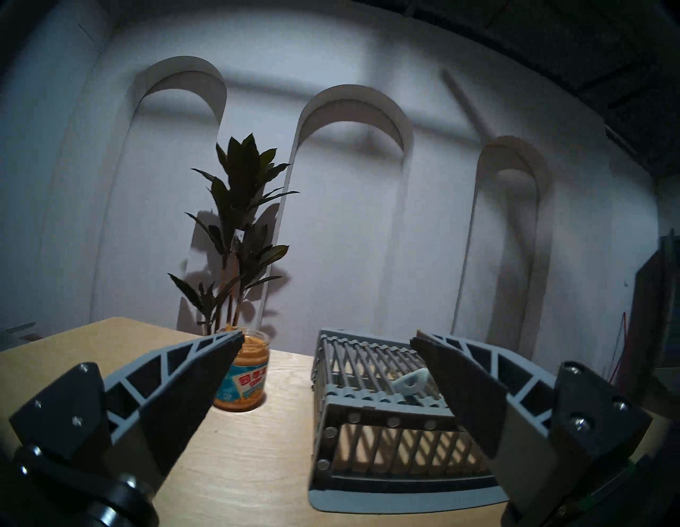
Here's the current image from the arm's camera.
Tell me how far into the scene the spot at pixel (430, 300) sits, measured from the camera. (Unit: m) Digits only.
1.719
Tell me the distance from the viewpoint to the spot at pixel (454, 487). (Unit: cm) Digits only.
21.1
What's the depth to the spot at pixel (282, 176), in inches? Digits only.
63.2
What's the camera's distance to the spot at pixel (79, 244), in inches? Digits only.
57.0
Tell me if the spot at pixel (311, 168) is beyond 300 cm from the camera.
Nope
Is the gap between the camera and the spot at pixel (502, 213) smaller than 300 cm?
Yep
